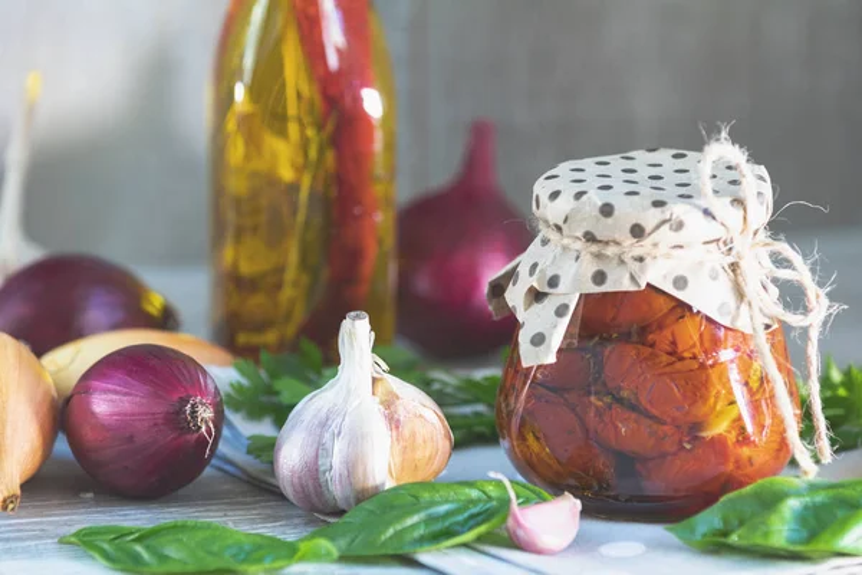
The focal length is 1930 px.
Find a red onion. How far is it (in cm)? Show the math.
Location: (459, 256)
Edge pixels: (441, 357), (484, 121)
Span in the image = √((484 − 441)² + (357 − 121)²) = 240 px
Real span ≈ 10.5 cm
Depth = focal length × real span ÷ span in the image = 1930 × 10.5 ÷ 240 = 84.4 cm
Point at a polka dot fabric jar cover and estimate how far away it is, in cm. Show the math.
Location: (635, 226)
Edge pixels: (489, 292), (770, 186)
Span in the image = √((770 − 489)² + (292 − 186)²) = 300 px
Real span ≈ 8.1 cm
Depth = focal length × real span ÷ span in the image = 1930 × 8.1 ÷ 300 = 52.1 cm
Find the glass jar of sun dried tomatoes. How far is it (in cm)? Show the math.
Location: (635, 342)
Edge pixels: (615, 158), (658, 518)
Span in the image = √((658 − 615)² + (518 − 158)²) = 363 px
Real span ≈ 9.8 cm
Depth = focal length × real span ÷ span in the image = 1930 × 9.8 ÷ 363 = 52.1 cm
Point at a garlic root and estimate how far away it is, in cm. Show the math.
Location: (359, 431)
Edge pixels: (295, 503), (404, 383)
Span in the image = √((404 − 295)² + (503 − 383)²) = 162 px
Real span ≈ 4.5 cm
Depth = focal length × real span ÷ span in the image = 1930 × 4.5 ÷ 162 = 53.6 cm
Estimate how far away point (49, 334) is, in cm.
69.1
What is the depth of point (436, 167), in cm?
117.6
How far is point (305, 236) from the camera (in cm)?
73.7
